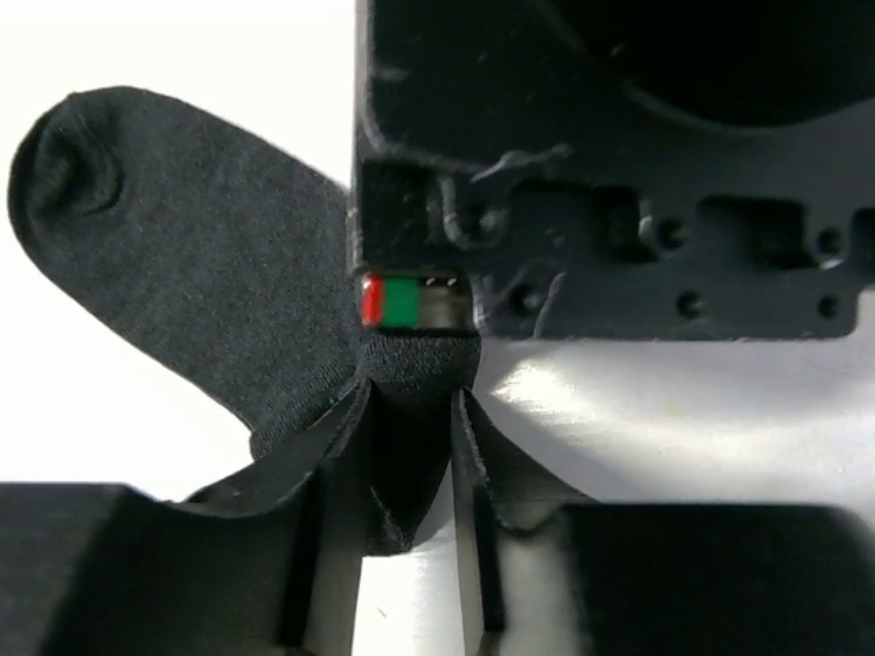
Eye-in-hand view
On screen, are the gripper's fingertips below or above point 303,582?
above
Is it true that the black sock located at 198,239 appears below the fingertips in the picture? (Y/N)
N
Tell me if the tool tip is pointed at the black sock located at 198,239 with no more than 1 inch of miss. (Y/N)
N
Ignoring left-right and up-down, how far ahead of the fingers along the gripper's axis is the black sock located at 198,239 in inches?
2.6
